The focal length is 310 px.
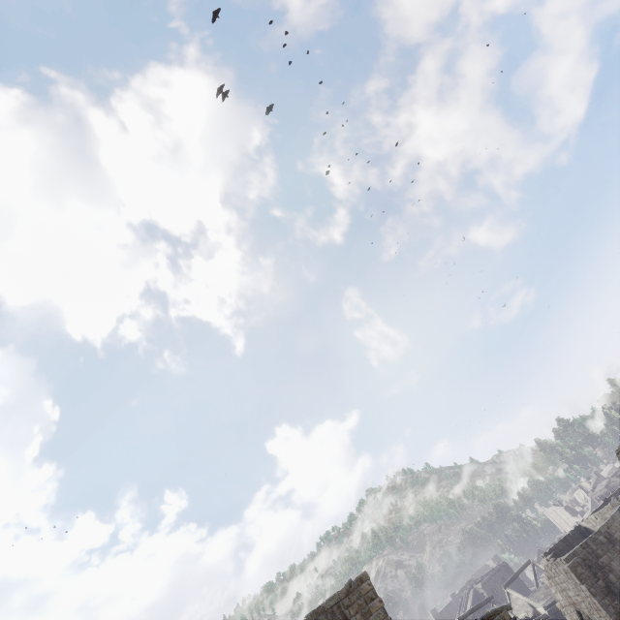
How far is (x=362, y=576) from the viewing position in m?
17.7

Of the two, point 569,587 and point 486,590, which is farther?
point 486,590

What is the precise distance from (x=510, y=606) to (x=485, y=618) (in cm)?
152

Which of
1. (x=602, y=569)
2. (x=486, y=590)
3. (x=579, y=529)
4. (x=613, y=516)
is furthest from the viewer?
(x=486, y=590)

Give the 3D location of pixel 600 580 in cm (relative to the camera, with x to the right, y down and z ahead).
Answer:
(2042, 1905, 2181)

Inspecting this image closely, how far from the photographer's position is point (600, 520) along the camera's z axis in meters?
30.3

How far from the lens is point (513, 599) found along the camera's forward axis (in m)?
36.8

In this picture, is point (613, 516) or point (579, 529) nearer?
point (613, 516)

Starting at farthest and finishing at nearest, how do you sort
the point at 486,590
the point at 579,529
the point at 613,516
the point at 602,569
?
the point at 486,590, the point at 579,529, the point at 613,516, the point at 602,569

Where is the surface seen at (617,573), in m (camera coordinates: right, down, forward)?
(22.17, 18.96, 22.34)

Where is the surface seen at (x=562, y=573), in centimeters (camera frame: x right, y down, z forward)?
(1881, 1961, 2311)

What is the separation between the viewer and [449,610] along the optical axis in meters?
59.4

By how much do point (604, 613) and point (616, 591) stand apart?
1.94 m

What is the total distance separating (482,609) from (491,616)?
4650cm

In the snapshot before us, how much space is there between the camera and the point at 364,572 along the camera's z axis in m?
17.8

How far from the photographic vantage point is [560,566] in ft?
76.8

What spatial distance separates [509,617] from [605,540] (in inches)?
553

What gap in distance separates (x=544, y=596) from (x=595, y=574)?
17774mm

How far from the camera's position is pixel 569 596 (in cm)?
2372

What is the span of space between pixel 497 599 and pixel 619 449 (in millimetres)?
62846

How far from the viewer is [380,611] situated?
54.2ft

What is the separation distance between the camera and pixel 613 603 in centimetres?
2100
